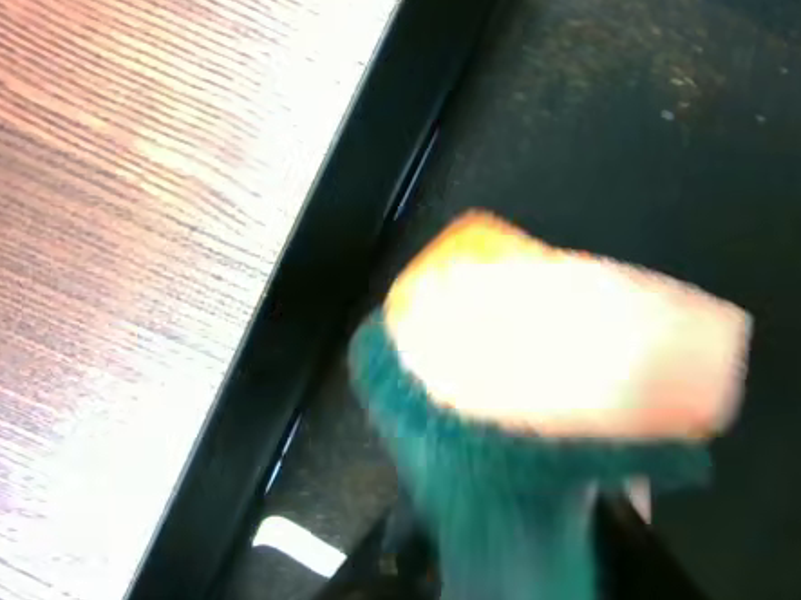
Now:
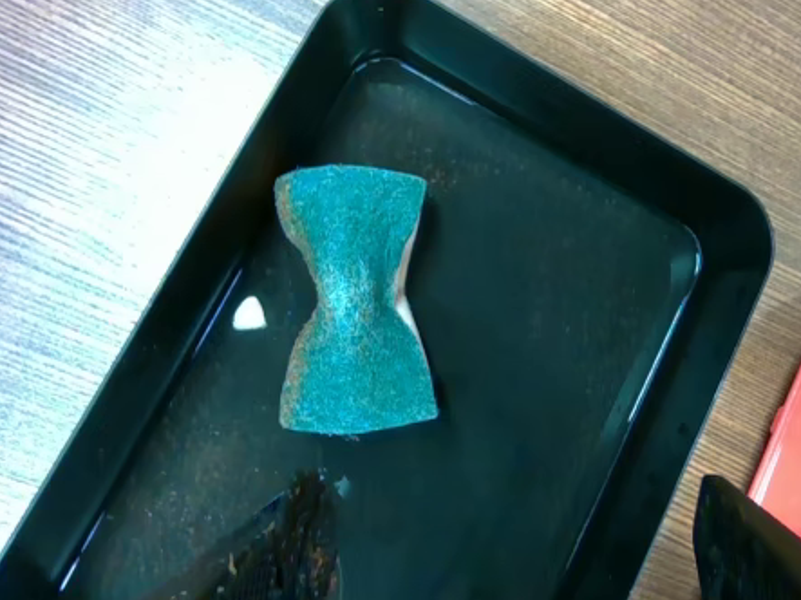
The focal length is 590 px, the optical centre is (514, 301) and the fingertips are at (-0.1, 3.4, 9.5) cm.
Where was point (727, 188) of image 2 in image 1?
out of view
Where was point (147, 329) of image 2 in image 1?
[264, 327]
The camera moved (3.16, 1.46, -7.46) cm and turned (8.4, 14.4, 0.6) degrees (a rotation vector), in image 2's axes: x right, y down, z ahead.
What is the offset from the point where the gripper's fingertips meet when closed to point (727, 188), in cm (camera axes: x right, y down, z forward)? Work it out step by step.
Match in image 1: out of view, so can't triangulate
Estimated depth ≈ 22.5 cm
Right of the camera = (x - centre x) · depth / focal length = (727 - 514) · 22.5 / 590 = 8.1 cm
Down from the camera = (y - centre y) · depth / focal length = (188 - 301) · 22.5 / 590 = -4.3 cm
From the fingertips = (right, down, depth) - fingertips = (8.1, -4.3, 22.5) - (-0.1, 3.4, 9.5) = (8.2, -7.7, 13.0) cm
Between the fingers? no
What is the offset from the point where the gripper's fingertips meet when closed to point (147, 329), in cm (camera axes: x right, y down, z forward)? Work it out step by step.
Match in image 1: (264, 327)
Lens distortion: small
Without the rotation = (264, 327) rotated by (-8.4, -14.4, -0.6) degrees = (57, 431)
Shift in y = 431 - 329 = 102 px
Pixels from centre = 431 - 301 = 130 px
Depth = (focal length · move down - pixels from centre · move ahead) / shift = (590 · 1.46 - 130 · (-7.46)) / 102 = (861.4 - (-969.8)) / 102 = 1831.2 / 102 = 18.0 cm
Right of the camera ≈ -11.4 cm
Down from the camera ≈ 0.9 cm
From the fingertips = (right, down, depth) - fingertips = (-11.4, 0.9, 18.0) - (-0.1, 3.4, 9.5) = (-11.3, -2.5, 8.5) cm
Between the fingers? no
